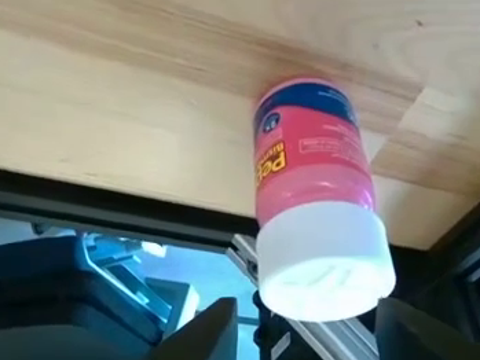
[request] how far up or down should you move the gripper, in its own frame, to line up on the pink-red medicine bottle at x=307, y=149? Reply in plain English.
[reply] The up/down move of the end effector in its own frame that lines it up with the pink-red medicine bottle at x=307, y=149 is 3.3 cm up.
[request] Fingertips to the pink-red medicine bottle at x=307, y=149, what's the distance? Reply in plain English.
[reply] The fingertips are 5.5 cm from the pink-red medicine bottle at x=307, y=149.
